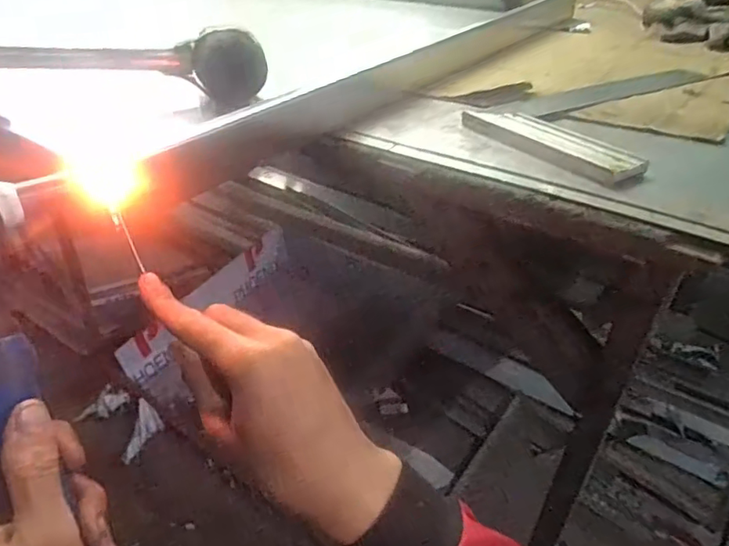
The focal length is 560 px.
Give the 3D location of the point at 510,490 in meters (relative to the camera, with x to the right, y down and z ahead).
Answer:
(0.272, 0.410, 1.072)

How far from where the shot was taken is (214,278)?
1.504 m

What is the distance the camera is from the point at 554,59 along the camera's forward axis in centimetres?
67.3

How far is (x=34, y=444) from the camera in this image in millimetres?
246

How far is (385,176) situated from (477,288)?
145mm

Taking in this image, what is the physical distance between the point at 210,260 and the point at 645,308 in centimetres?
130.9

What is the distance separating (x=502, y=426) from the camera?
109.3 cm

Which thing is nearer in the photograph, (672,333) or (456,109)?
(456,109)

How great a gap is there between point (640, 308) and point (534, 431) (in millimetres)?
689

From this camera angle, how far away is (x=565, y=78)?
0.606 meters

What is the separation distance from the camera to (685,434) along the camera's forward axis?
1.127m

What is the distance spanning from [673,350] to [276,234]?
1052mm

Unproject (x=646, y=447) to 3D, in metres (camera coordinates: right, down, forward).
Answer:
(0.551, 0.343, 1.135)

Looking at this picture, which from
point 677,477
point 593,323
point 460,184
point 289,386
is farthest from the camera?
point 677,477

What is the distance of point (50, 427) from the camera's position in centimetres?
25.6

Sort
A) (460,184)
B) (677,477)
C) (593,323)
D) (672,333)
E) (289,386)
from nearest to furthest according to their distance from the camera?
(289,386), (460,184), (593,323), (677,477), (672,333)

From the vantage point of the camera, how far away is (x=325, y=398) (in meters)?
0.306

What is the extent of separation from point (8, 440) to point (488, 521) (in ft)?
3.371

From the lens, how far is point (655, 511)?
106.4cm

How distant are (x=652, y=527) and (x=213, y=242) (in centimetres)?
121.1

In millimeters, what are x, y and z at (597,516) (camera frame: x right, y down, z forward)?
(440, 465, 1091)

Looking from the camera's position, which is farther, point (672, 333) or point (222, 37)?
point (672, 333)
